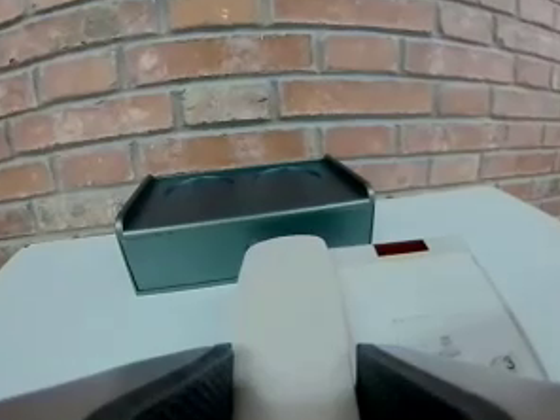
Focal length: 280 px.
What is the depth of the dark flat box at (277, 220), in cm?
25.9
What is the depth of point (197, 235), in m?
0.242
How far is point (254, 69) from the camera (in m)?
0.332
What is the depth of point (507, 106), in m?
0.431
